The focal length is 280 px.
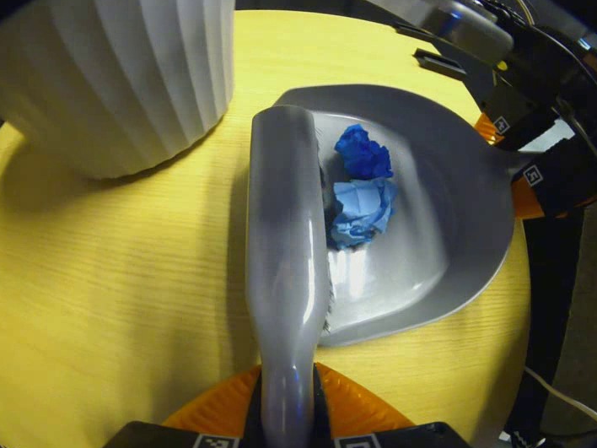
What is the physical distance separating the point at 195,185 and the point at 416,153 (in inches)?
7.60

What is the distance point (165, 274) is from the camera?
0.564 ft

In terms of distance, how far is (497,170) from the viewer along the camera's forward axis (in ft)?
0.56

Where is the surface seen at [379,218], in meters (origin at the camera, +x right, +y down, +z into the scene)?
(0.051, -0.005, 0.167)

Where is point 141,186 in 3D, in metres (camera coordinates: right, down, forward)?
(-0.131, -0.039, 0.197)

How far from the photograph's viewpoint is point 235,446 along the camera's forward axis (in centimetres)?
5.3

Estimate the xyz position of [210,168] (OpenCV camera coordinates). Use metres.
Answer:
(-0.071, -0.053, 0.208)

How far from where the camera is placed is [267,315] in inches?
3.59

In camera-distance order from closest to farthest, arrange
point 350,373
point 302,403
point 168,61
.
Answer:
point 302,403
point 168,61
point 350,373

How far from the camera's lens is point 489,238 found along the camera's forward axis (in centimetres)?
16.4

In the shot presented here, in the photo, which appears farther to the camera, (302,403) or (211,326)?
(211,326)

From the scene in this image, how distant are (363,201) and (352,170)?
3.6 cm

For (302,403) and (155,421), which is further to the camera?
(155,421)

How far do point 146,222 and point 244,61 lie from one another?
251mm

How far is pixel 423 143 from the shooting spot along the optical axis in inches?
8.59

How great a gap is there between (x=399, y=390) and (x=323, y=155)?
0.720 feet

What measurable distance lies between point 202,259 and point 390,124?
208mm

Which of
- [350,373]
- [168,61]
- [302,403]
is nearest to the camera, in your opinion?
[302,403]

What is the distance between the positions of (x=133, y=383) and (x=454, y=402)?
0.853 ft

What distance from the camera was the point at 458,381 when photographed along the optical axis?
0.16 m

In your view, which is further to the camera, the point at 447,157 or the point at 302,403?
the point at 447,157

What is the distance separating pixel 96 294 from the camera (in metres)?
0.16

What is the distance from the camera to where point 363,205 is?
0.16 m
